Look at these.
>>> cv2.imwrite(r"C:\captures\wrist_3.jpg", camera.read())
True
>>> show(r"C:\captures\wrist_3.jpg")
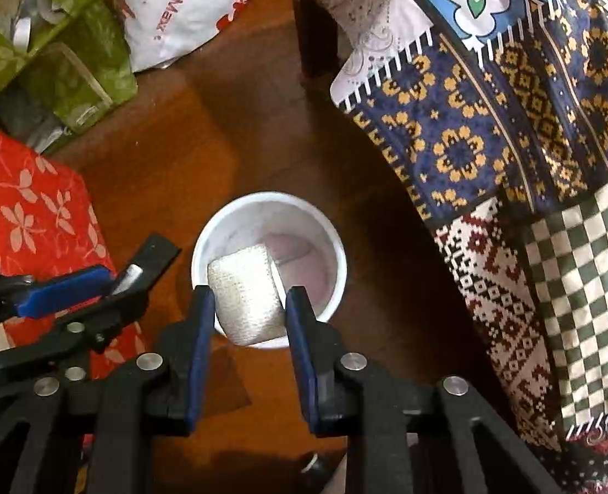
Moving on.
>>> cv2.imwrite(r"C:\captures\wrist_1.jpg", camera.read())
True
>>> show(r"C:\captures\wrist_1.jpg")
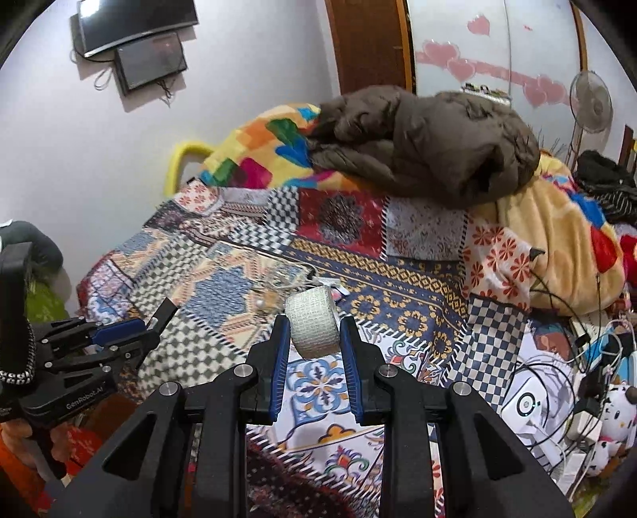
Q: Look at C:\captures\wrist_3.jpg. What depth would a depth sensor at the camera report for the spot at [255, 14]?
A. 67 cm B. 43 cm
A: A. 67 cm
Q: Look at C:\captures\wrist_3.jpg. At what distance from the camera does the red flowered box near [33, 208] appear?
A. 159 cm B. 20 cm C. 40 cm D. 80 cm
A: C. 40 cm
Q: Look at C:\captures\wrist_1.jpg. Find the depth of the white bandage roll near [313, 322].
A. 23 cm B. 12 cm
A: B. 12 cm
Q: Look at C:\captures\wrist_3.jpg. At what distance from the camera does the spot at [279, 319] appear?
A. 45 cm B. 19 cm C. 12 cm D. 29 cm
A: C. 12 cm
